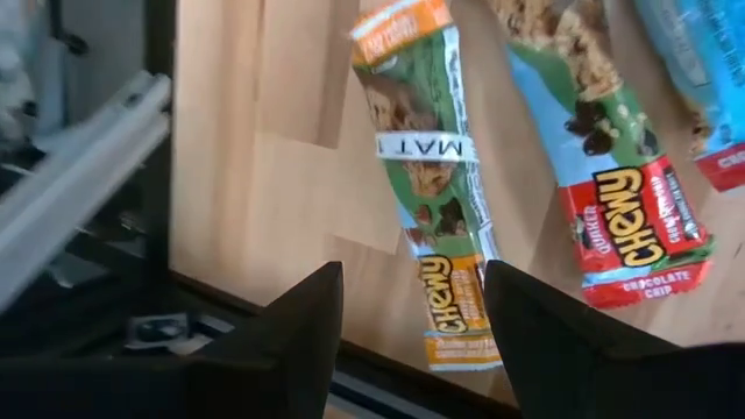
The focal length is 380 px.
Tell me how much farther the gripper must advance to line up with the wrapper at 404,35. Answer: ~0.04 metres
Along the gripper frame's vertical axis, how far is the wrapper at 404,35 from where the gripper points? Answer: 0.07 metres up
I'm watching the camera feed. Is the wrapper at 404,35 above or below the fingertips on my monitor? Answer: above
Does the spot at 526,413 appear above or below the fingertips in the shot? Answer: below
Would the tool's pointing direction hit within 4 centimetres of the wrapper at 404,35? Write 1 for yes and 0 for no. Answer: 0
